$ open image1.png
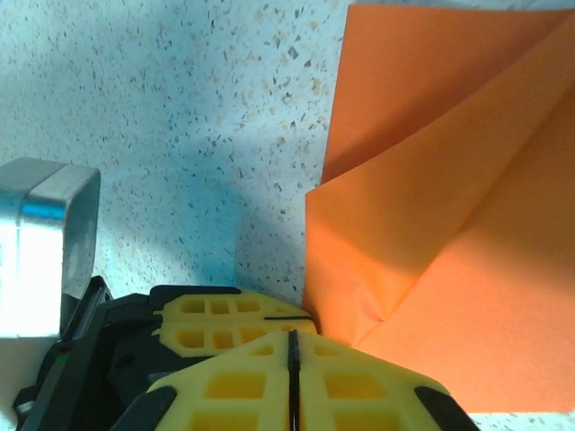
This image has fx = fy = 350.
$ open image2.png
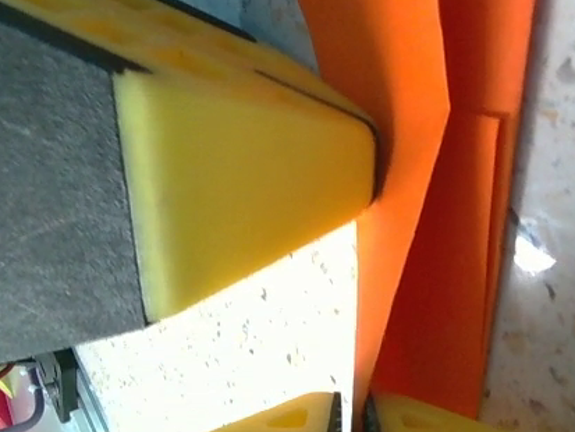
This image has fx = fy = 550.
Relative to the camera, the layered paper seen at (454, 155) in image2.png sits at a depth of 78 mm.
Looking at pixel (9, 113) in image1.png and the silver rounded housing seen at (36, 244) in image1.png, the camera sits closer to the silver rounded housing seen at (36, 244) in image1.png.
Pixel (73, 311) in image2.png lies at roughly 80 mm from the camera.
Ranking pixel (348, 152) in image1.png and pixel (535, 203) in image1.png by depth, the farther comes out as pixel (348, 152) in image1.png.
